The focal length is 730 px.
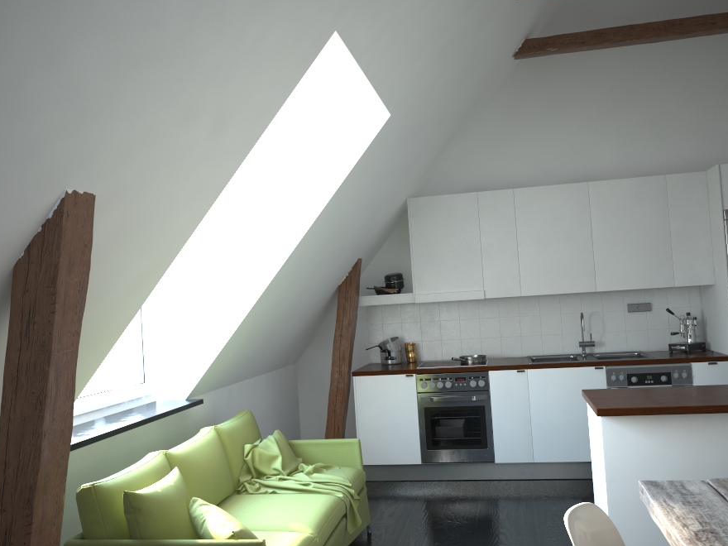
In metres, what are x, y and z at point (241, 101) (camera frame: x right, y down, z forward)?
(-0.44, -0.62, 2.66)

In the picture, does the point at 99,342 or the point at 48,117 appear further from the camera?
the point at 99,342

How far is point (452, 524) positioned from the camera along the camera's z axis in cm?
484

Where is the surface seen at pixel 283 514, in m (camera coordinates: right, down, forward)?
(-0.41, 1.21, 3.68)

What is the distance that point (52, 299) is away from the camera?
2.09 meters

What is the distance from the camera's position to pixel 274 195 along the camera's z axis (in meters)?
4.47

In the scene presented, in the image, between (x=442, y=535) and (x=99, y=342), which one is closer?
(x=99, y=342)

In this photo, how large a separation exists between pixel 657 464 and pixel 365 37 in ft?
7.86

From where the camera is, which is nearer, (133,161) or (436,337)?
(133,161)

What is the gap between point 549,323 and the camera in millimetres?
6539

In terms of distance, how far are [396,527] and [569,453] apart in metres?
1.69

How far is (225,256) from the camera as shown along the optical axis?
178 inches

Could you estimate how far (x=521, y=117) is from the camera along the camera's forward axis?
6.64 metres

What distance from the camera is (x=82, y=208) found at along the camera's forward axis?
2171 mm

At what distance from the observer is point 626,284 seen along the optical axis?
5.99 metres

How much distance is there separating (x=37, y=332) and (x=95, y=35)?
86 centimetres

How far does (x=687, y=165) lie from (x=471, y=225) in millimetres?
1943

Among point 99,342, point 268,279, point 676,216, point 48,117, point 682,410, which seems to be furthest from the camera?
point 676,216

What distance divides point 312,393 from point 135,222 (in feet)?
15.0

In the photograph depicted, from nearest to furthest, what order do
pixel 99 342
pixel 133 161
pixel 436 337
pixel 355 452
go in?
pixel 133 161 → pixel 99 342 → pixel 355 452 → pixel 436 337

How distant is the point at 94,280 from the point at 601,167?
5044 millimetres

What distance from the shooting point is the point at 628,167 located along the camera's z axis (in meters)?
6.45

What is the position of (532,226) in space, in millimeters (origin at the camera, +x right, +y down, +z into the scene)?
(1402, -390, 6142)
